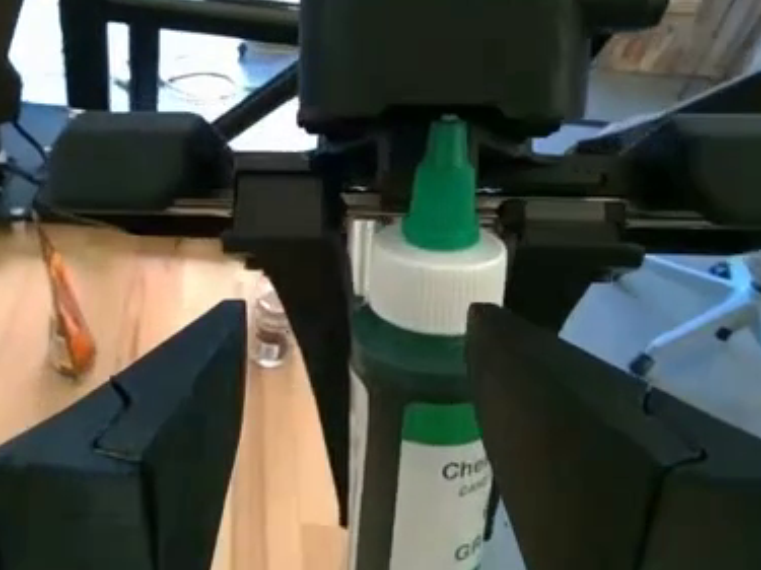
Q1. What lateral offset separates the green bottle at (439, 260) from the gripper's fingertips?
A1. 18 millimetres right

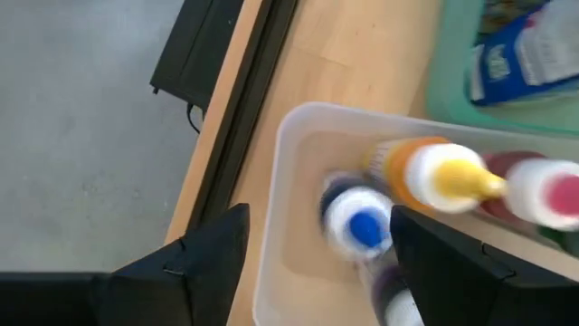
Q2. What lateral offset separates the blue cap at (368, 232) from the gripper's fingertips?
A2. 19 millimetres right

